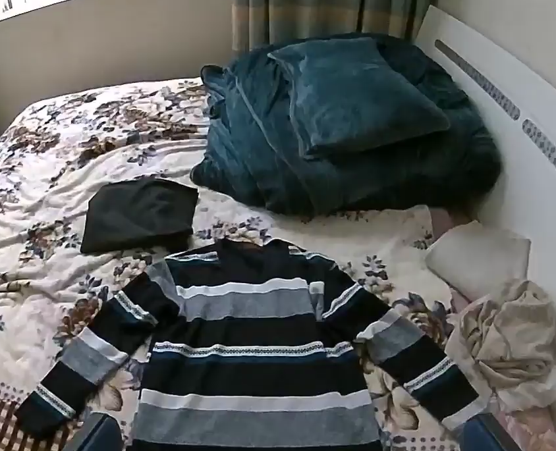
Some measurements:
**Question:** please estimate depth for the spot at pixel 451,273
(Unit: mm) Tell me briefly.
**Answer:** Approximately 874 mm.

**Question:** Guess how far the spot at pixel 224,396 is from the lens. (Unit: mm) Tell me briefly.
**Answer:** Estimated at 650 mm.

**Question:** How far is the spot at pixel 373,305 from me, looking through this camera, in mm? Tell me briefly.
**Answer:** 799 mm.

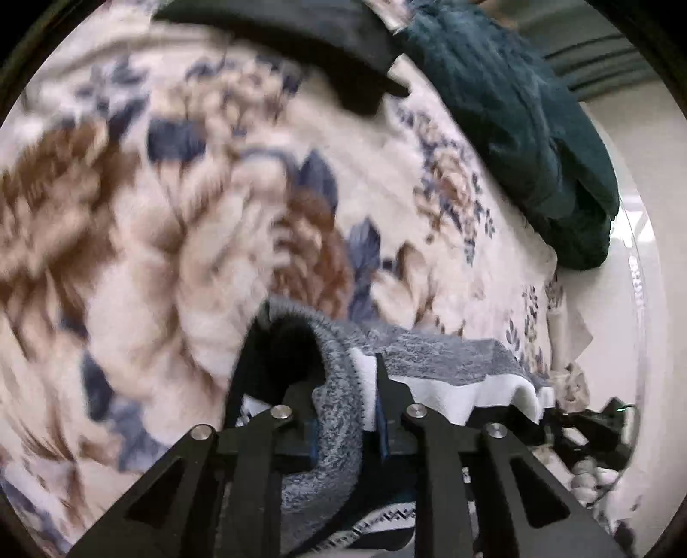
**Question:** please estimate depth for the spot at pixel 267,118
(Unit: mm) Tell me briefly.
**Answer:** Approximately 160 mm.

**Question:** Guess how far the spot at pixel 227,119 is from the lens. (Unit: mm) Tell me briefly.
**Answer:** Estimated at 141 mm.

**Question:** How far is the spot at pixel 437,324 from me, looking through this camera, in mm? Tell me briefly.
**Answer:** 232 mm.

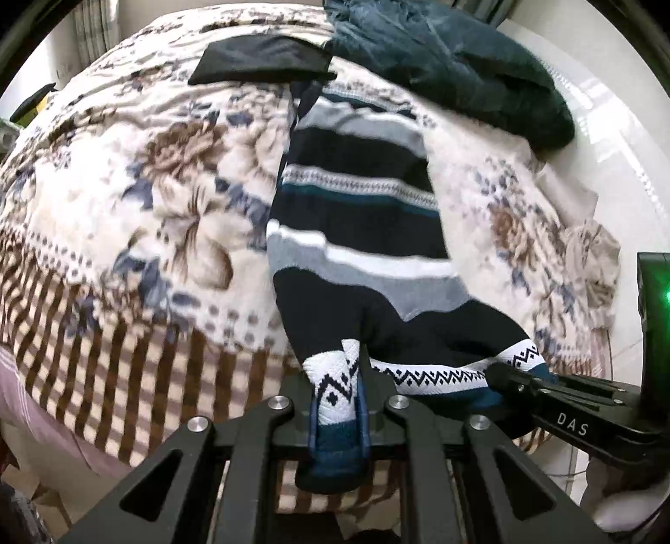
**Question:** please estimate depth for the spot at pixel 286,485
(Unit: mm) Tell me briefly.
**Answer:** Approximately 165 mm.

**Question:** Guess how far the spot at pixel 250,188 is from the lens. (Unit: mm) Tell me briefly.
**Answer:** Estimated at 285 mm.

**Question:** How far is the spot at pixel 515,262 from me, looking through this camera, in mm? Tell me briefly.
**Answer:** 350 mm.

